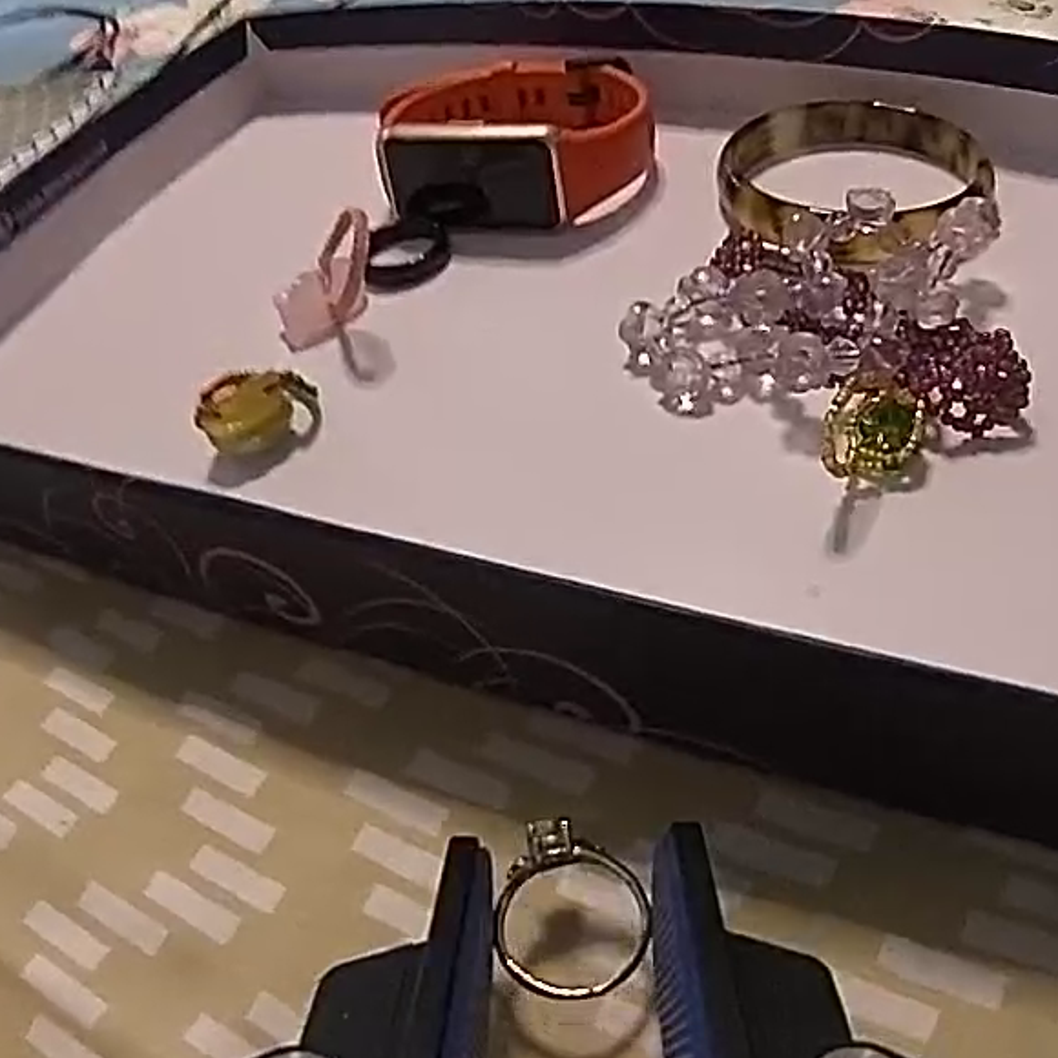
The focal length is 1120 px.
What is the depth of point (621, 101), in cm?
25.8
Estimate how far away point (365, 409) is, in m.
0.21
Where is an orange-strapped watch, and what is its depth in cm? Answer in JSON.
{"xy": [533, 143], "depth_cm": 22.0}
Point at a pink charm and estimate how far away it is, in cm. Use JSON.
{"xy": [320, 300], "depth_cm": 22.4}
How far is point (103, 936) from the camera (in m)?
0.14
